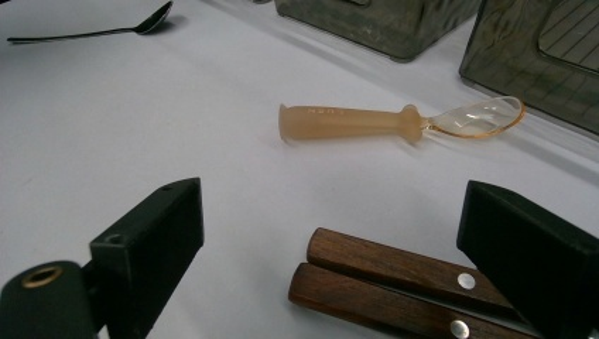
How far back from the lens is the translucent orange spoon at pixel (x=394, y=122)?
17.0cm
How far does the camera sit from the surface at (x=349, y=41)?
24.5cm
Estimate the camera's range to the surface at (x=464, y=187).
14.9cm
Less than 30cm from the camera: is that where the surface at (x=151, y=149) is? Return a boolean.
true
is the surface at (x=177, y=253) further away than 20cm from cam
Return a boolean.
false
